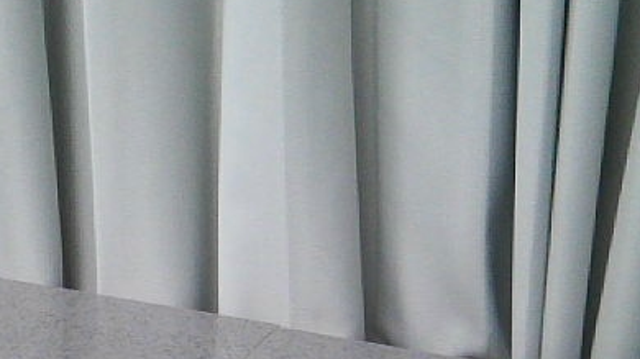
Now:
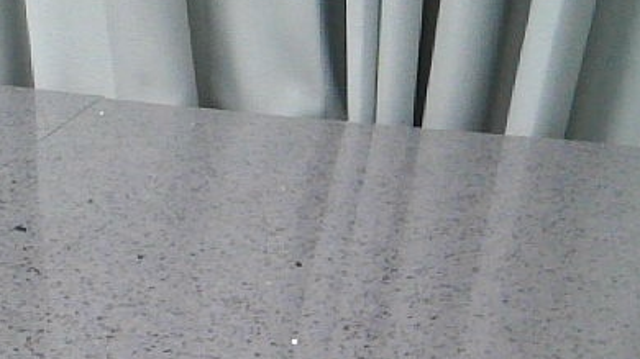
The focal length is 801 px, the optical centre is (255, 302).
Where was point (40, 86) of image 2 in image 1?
[223, 311]
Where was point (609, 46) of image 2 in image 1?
out of view
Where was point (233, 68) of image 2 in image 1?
[400, 303]
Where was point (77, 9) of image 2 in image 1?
[264, 250]
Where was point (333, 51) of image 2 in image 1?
[498, 296]
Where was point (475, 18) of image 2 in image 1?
out of view
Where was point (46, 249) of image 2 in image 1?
out of view
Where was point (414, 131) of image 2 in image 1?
out of view
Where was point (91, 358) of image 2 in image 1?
out of view
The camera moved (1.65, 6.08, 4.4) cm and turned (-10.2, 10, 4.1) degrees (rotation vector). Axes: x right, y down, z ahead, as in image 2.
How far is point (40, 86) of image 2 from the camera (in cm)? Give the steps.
Match in image 1: (223, 311)
Lens distortion: small
Without the rotation = (223, 311) rotated by (10.2, -10, -4.1) degrees = (74, 173)
Shift in y = 173 - 86 = 87 px
Pixels from centre = 173 - 302 = -129 px
Depth = (focal length * move down - pixels from centre * move ahead) / shift = (801 * 6.08 - (-129) * 4.4) / 87 = (4870.08 - (-567.6)) / 87 = 5437.68 / 87 = 62.5 cm
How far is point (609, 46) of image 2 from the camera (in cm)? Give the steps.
Match in image 1: out of view, so can't triangulate
Depth by eye: about 57.0 cm
